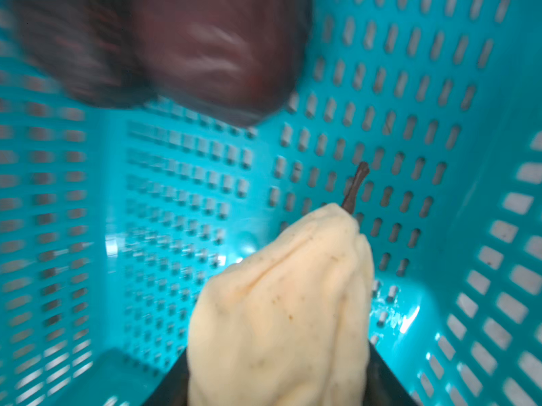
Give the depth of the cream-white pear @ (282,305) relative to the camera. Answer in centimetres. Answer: approx. 6.7 centimetres
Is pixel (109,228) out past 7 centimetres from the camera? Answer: yes
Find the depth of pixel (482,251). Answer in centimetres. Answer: approx. 9.0 centimetres
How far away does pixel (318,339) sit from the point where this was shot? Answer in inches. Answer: approx. 2.5 inches
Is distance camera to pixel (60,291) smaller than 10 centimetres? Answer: no
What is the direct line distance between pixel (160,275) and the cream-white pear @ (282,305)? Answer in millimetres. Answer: approx. 120 millimetres
